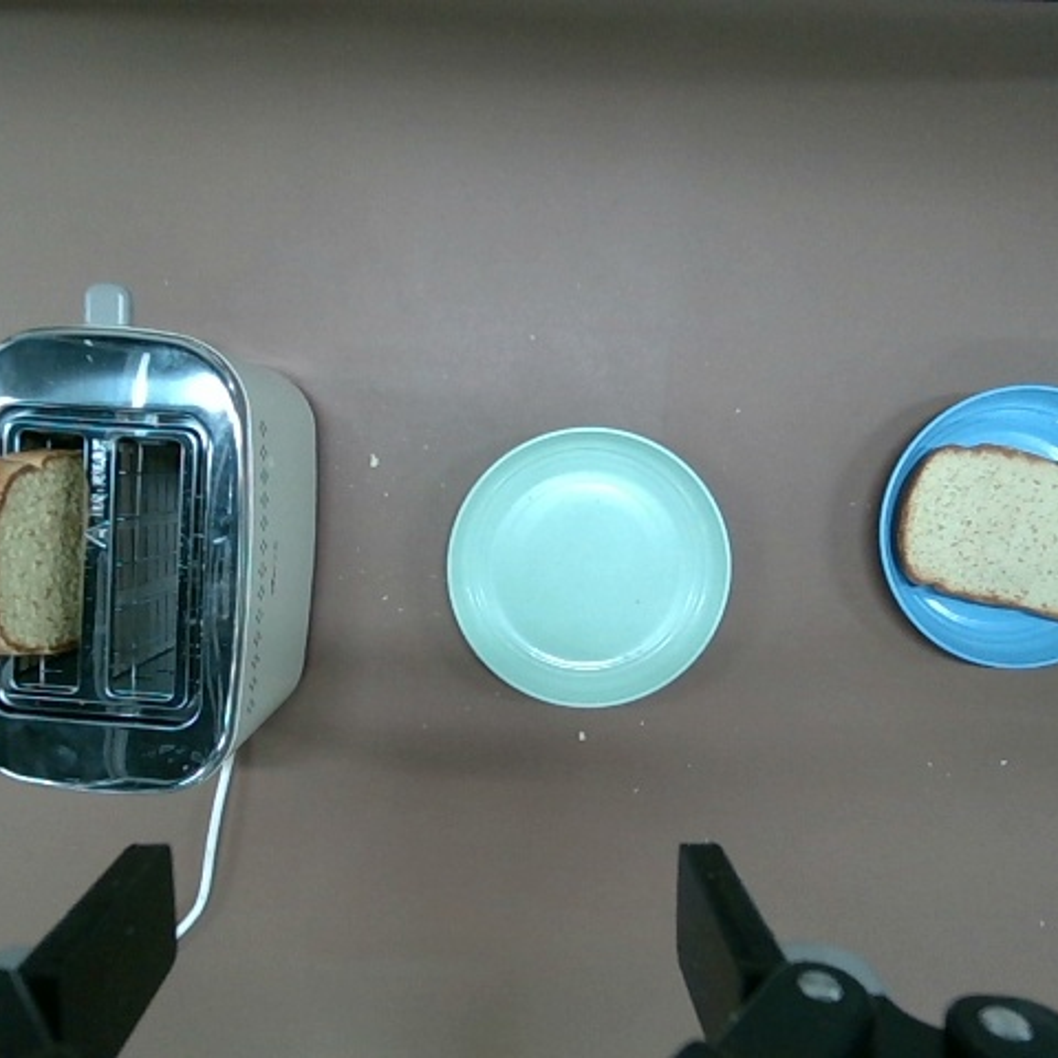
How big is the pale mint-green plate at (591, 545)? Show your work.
True size ≈ 19.8 cm
Edges: (448, 567), (730, 567)
Size in pixels = 730 − 448 = 282 px
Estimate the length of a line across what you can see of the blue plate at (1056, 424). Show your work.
True size ≈ 19.7 cm
Edges: (1023, 386), (1023, 666)
Size in pixels = 666 − 386 = 280 px
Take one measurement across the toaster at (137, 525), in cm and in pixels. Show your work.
True size ≈ 24.4 cm
Edges: (137, 329), (137, 790)
Size in pixels = 790 − 329 = 461 px
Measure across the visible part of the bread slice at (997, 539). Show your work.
True size ≈ 10.7 cm
Edges: (985, 602), (1016, 451)
Size in pixels = √((1016 − 985)² + (602 − 451)²) = 154 px
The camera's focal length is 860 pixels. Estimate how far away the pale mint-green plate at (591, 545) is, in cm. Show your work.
Distance from the camera = focal length × true size / size in pixels = 860 × 19.8 / 282 = 60.4 cm
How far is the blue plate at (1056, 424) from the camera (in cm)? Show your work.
Distance from the camera = focal length × true size / size in pixels = 860 × 19.7 / 280 = 60.5 cm
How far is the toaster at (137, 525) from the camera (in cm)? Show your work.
Distance from the camera = focal length × true size / size in pixels = 860 × 24.4 / 461 = 45.5 cm
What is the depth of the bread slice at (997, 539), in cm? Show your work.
Distance from the camera = focal length × true size / size in pixels = 860 × 10.7 / 154 = 59.8 cm
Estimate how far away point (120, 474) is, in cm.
44.8
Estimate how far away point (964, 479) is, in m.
0.589
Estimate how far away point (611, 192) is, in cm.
60.1
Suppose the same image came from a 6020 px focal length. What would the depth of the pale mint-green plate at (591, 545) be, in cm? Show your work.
Distance from the camera = focal length × true size / size in pixels = 6020 × 19.8 / 282 = 422.7 cm
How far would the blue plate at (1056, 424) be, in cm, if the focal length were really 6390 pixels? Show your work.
Distance from the camera = focal length × true size / size in pixels = 6390 × 19.7 / 280 = 449.6 cm
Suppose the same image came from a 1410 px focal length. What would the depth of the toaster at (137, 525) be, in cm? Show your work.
Distance from the camera = focal length × true size / size in pixels = 1410 × 24.4 / 461 = 74.6 cm
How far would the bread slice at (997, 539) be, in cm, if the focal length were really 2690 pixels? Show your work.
Distance from the camera = focal length × true size / size in pixels = 2690 × 10.7 / 154 = 186.9 cm
